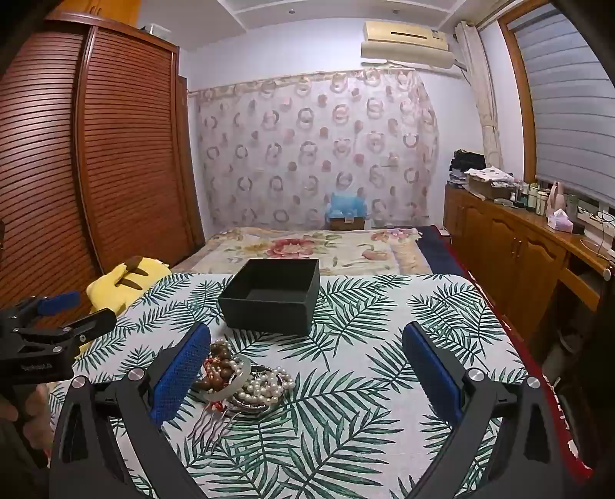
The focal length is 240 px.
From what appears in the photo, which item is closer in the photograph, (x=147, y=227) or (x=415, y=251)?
(x=147, y=227)

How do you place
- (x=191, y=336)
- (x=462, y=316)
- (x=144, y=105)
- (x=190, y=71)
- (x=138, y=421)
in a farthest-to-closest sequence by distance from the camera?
(x=190, y=71), (x=144, y=105), (x=462, y=316), (x=191, y=336), (x=138, y=421)

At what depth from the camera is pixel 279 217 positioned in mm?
2282

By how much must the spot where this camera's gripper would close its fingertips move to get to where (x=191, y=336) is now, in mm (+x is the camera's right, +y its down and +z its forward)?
(-52, -3, -37)

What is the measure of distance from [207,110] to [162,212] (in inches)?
58.31

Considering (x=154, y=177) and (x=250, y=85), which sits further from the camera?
(x=250, y=85)

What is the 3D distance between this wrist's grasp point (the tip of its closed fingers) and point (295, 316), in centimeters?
17.9

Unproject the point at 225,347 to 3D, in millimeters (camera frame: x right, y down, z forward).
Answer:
(-105, 114, 279)

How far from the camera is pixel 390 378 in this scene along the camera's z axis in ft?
0.770

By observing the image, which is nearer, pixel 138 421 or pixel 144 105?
pixel 138 421

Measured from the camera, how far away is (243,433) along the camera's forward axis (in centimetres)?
18.5

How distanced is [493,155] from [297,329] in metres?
2.170

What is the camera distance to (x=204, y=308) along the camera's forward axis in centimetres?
39.0

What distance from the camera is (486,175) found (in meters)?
1.258

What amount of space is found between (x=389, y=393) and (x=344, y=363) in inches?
2.68

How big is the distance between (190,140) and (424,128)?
2.261 m

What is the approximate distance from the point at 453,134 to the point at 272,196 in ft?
6.182

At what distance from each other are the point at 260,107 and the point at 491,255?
2.272 m

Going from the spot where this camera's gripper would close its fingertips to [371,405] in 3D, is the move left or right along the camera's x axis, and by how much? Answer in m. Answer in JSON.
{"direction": "right", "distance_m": 0.067}

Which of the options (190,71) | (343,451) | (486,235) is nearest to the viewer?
(343,451)

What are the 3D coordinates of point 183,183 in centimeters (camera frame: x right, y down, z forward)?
(-76.6, -47.5, 129.0)

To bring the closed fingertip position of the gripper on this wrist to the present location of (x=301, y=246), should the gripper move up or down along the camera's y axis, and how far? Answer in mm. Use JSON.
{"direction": "up", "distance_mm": 109}

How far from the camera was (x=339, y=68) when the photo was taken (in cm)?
164.7

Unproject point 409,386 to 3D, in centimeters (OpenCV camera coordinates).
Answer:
(11.5, 14.2, 21.9)

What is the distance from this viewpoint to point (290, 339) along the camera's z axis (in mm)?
311

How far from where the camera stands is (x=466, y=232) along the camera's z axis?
160.6cm

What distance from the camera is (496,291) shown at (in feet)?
3.822
